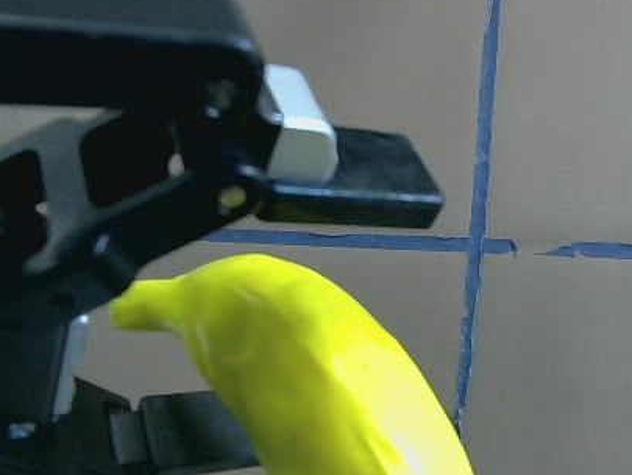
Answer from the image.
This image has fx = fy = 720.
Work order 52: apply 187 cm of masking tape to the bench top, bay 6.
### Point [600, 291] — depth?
roughly 42.5cm

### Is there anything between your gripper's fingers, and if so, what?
A yellow banana

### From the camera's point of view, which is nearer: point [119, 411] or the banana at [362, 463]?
the banana at [362, 463]

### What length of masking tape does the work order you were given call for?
187 cm

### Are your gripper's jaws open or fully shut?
Open

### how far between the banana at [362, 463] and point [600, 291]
roughly 34.2cm

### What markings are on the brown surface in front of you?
Crossing blue tape lines

